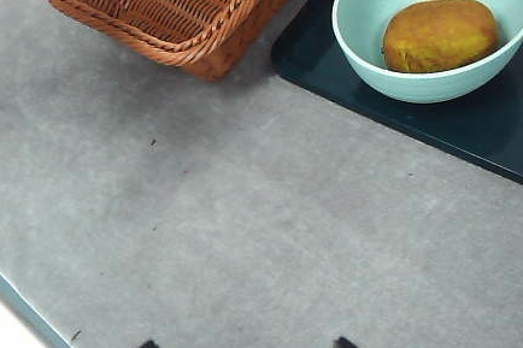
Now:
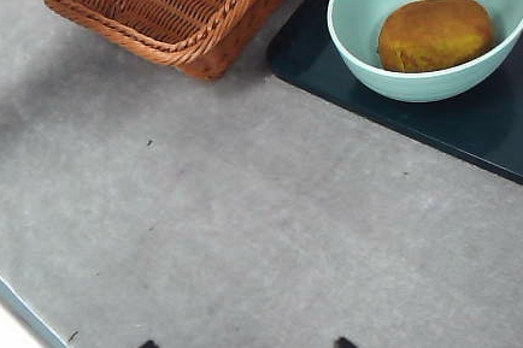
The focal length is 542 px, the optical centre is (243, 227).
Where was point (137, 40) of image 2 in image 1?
[142, 39]
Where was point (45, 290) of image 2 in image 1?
[48, 289]
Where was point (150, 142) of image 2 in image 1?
[153, 142]
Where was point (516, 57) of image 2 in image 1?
[521, 58]
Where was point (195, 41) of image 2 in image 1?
[200, 41]
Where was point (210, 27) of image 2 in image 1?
[214, 26]
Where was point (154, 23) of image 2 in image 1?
[158, 23]
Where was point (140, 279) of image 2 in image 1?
[143, 279]
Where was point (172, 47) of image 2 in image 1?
[177, 47]
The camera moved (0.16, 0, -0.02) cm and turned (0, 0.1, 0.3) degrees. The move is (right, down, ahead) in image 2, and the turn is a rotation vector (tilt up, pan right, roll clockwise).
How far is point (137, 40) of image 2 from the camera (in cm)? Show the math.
Same point in image 1: (142, 39)
Lens distortion: small
With the camera's turn undone = (142, 39) rotated by (0, -0.1, -0.3) degrees = (140, 39)
Shift in x = 140 - 137 = 3 px, too small to triangulate
Depth ≈ 39.1 cm
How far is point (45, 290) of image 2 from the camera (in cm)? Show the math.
Same point in image 1: (48, 289)
Lens distortion: small
With the camera's turn undone = (48, 289) rotated by (0, -0.1, -0.3) degrees = (47, 290)
Shift in x = 47 - 45 = 2 px, too small to triangulate
Depth ≈ 40.0 cm
